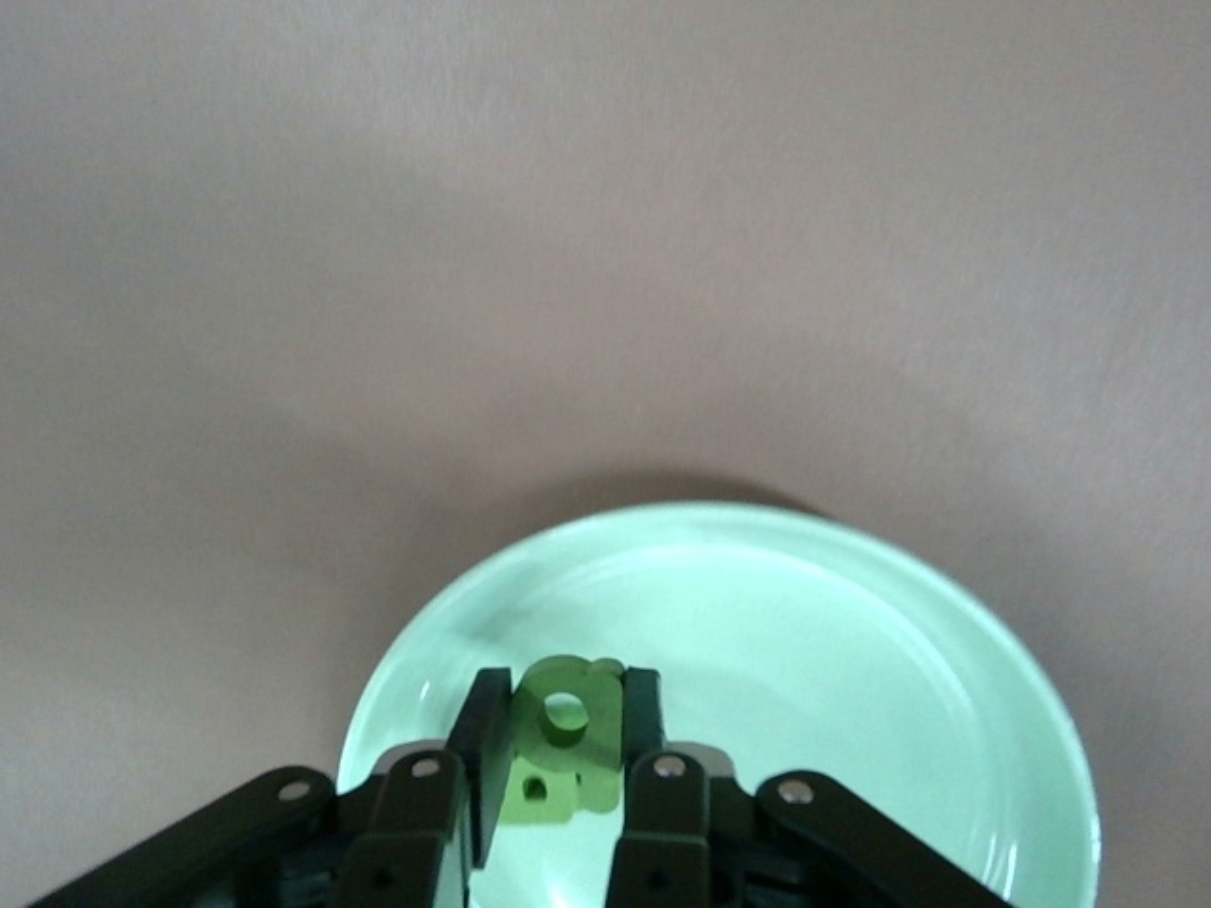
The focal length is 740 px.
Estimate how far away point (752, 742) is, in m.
0.209
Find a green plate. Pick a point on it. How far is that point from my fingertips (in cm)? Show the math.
Where the fingertips would meet: at (565, 739), depth ≈ 16.4 cm
Green plate: at (808, 647), depth ≈ 20.1 cm
Forward = object depth − fingertip depth = 20.1 − 16.4 = 3.7 cm
Right of the fingertips ≈ 6.5 cm
Down from the fingertips ≈ -1.1 cm
Total distance = √(forward² + right² + down²) = √(3.7² + 6.5² + (-1.1)²) = 7.6 cm
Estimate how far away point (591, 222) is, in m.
0.187
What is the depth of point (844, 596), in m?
0.196
